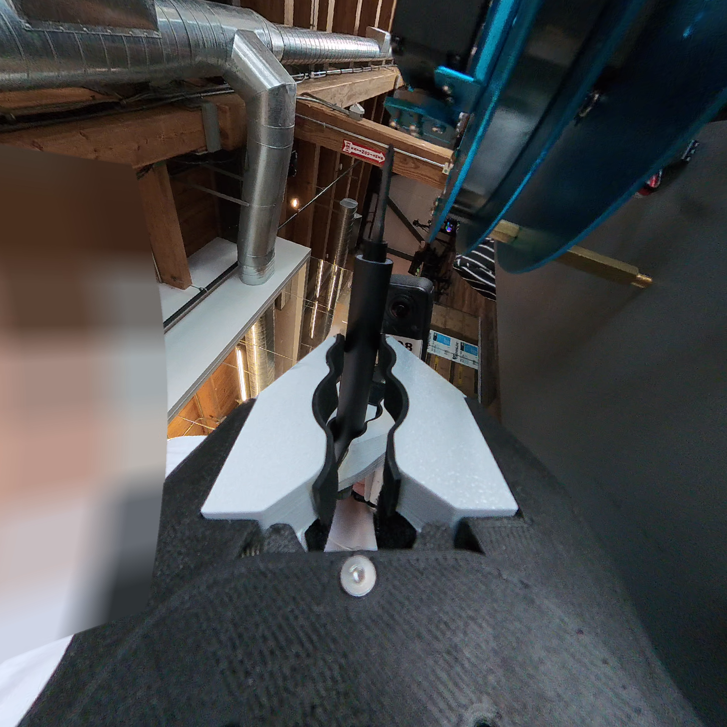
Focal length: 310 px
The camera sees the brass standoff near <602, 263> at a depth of 10 centimeters.
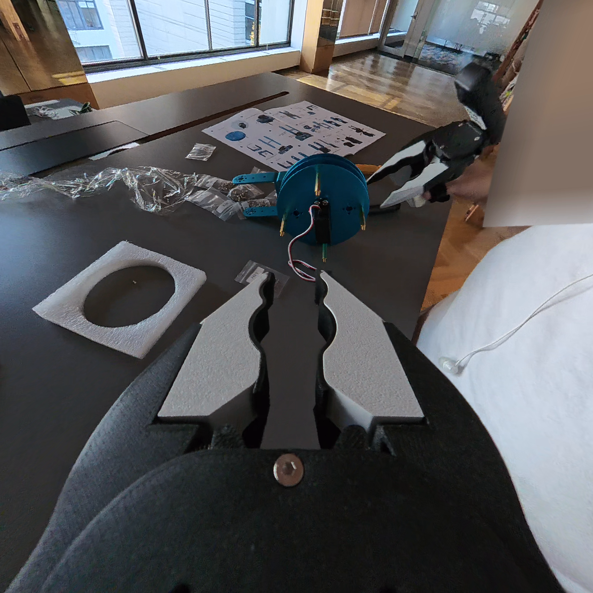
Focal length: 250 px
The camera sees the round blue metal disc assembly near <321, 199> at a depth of 31 centimeters.
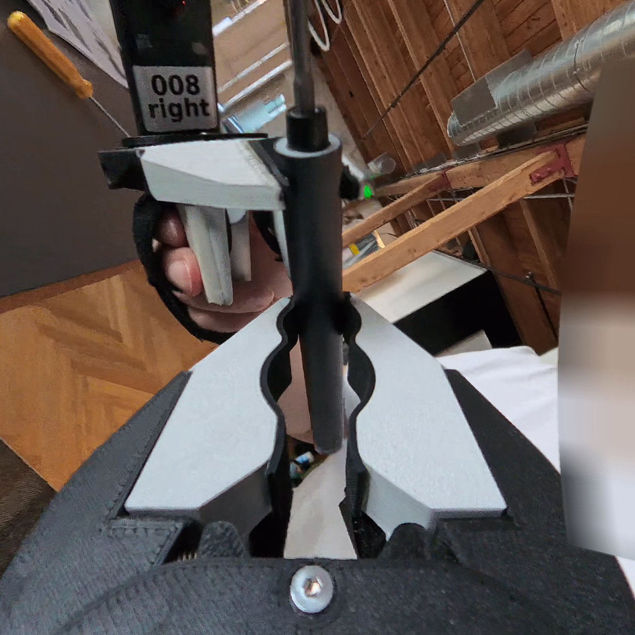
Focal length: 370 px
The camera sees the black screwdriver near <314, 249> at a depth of 11 centimeters.
